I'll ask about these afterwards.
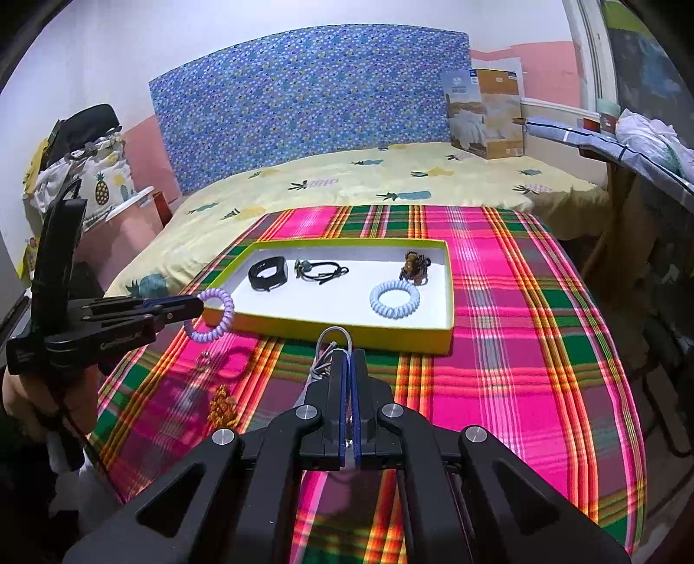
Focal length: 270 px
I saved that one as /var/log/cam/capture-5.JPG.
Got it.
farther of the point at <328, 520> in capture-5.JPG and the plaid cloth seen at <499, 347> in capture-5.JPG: The plaid cloth seen at <499, 347> in capture-5.JPG
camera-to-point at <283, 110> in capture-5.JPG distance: 120.0 cm
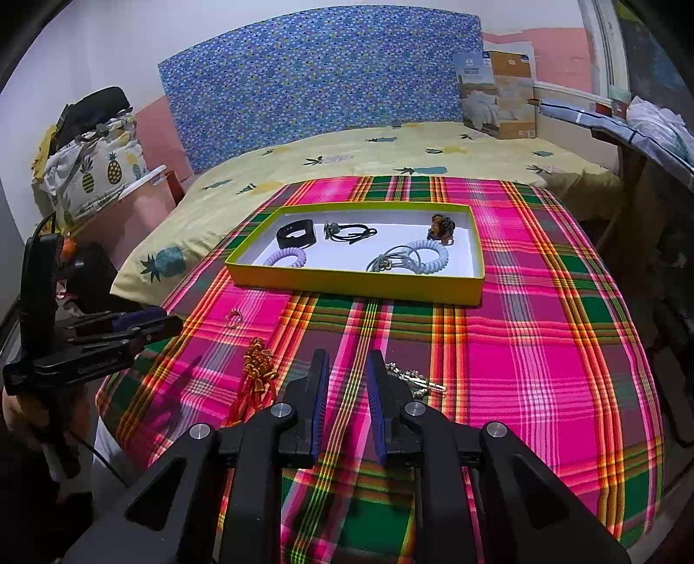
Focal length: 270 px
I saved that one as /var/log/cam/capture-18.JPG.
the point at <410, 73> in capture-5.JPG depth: 114.3 cm
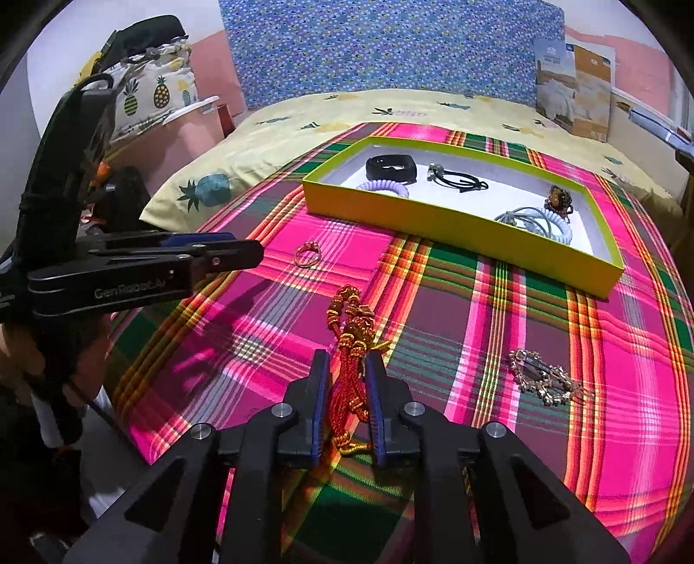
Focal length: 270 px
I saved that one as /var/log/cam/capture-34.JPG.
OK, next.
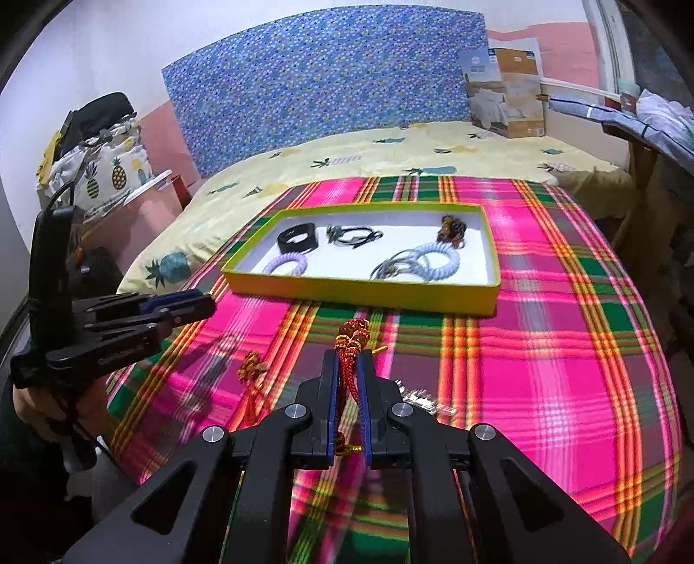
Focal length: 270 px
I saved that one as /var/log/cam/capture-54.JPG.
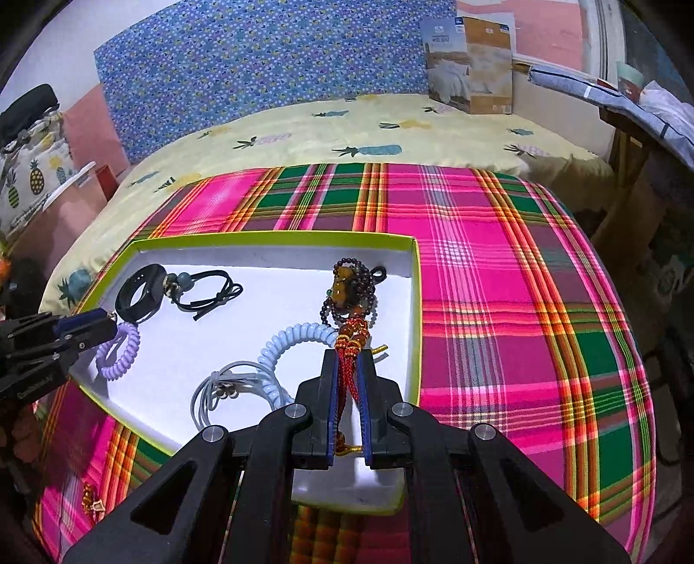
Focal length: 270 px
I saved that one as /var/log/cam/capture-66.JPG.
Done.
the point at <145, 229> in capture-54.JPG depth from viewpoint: 86.1 cm
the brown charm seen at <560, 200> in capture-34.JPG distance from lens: 19.7 cm
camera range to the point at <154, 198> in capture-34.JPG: 59.8 cm
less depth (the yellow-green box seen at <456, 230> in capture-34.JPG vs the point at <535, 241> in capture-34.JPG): The point at <535, 241> in capture-34.JPG
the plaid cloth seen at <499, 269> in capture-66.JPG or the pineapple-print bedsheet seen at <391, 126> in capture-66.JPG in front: The plaid cloth
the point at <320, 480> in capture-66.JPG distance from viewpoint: 10.2 cm
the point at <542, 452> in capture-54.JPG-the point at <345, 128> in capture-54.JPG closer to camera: The point at <542, 452> in capture-54.JPG
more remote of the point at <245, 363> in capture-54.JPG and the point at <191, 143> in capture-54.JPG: The point at <191, 143> in capture-54.JPG
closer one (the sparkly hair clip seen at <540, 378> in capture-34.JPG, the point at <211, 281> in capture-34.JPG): The sparkly hair clip seen at <540, 378> in capture-34.JPG
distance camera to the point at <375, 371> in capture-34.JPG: 10.3 cm
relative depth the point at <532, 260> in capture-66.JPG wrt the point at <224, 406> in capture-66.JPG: 5.2 cm
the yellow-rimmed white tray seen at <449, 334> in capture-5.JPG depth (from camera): 20.1 cm
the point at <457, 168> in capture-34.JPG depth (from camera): 26.9 cm
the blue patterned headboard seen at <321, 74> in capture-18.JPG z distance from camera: 110.0 cm
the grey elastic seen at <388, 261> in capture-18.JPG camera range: 28.1 cm
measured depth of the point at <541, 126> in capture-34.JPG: 78.2 cm
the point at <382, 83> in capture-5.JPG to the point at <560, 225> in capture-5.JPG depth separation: 50.9 cm
